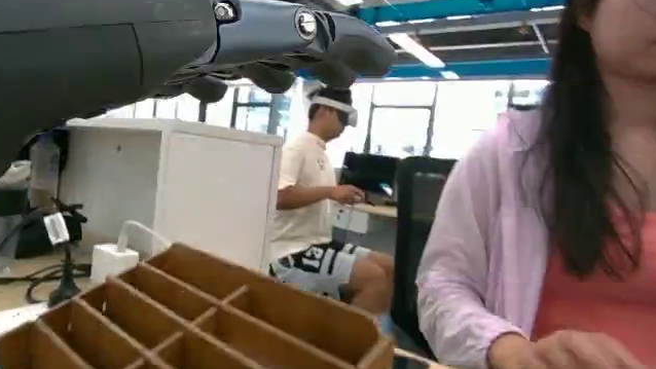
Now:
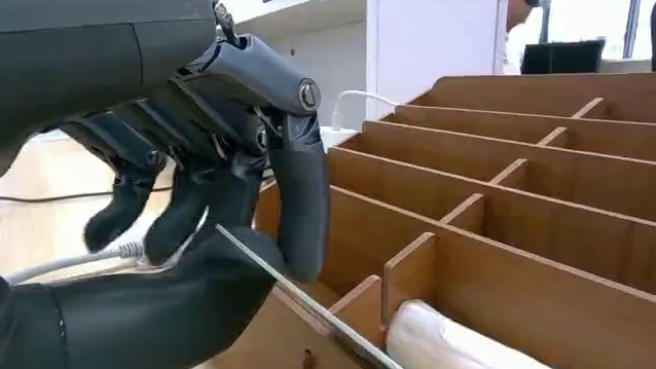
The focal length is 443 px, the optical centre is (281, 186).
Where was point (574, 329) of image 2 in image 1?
out of view
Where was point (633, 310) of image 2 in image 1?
out of view
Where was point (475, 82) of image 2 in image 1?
[192, 257]
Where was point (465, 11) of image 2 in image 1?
[245, 160]
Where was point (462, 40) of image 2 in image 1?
[241, 182]
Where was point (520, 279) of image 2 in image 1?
out of view
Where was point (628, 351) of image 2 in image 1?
out of view
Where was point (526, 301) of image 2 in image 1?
out of view
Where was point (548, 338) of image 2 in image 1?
out of view
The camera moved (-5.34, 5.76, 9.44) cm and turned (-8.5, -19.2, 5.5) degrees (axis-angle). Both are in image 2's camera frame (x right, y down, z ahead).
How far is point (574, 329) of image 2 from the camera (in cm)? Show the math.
Same point in image 1: out of view, so can't triangulate
Depth ≈ 10.7 cm
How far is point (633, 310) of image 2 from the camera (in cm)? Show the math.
Same point in image 1: out of view, so can't triangulate
Depth ≈ 9.5 cm
